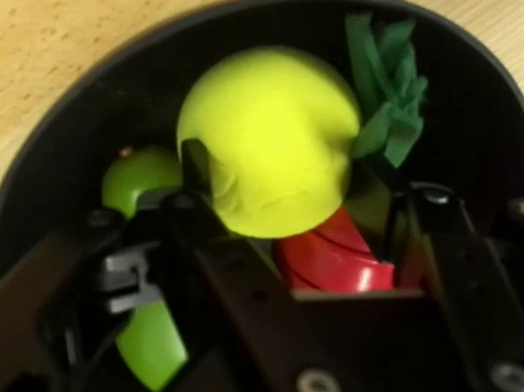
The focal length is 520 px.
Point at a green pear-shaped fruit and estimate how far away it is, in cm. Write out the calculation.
Position in the image: (269, 113)
Edge pixels: (231, 56), (322, 222)
Size in pixels = √((322 − 231)² + (222 − 56)²) = 189 px
Actual size ≈ 5.9 cm
Distance = focal length × actual size / size in pixels = 520 × 5.9 / 189 = 16.2 cm
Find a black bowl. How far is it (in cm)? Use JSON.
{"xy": [475, 153], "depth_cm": 16.4}
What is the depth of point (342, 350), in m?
0.081
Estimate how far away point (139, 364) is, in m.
0.188
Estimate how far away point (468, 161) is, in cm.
16.8
